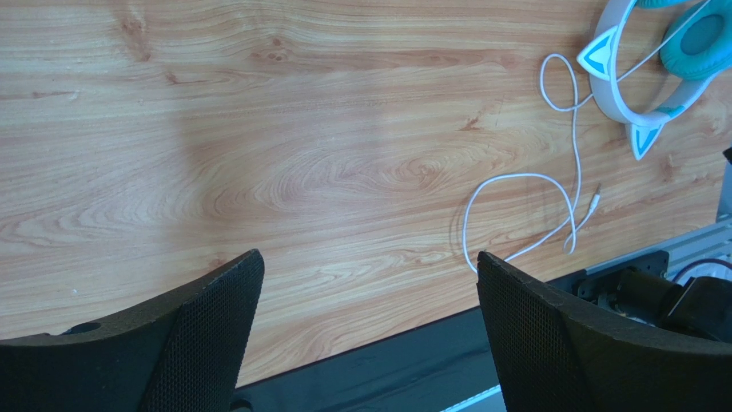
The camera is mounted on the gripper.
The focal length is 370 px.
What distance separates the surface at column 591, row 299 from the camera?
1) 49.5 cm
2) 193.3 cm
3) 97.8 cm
1)
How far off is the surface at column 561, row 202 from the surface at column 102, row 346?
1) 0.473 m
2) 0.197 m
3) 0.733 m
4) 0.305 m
1)
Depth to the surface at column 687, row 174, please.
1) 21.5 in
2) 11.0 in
1)
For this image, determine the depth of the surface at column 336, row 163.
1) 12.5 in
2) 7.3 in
1)
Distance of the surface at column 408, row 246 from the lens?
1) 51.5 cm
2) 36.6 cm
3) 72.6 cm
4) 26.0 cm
2)
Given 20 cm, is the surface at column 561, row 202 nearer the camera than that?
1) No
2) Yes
1)
